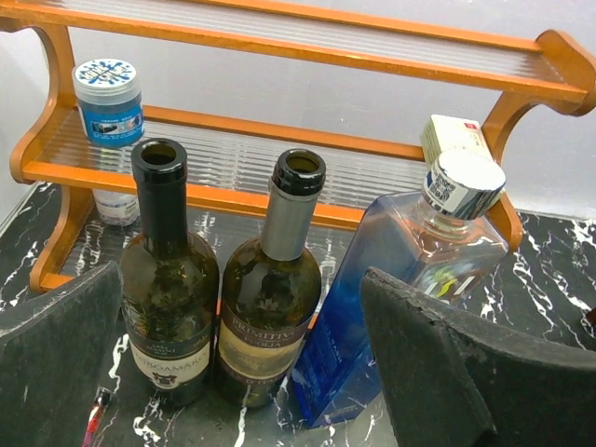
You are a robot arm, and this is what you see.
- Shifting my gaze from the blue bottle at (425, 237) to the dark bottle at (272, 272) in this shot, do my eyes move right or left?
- left
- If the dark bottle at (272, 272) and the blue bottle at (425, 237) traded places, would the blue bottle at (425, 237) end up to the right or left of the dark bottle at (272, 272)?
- left
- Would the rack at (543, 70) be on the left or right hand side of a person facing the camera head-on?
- left
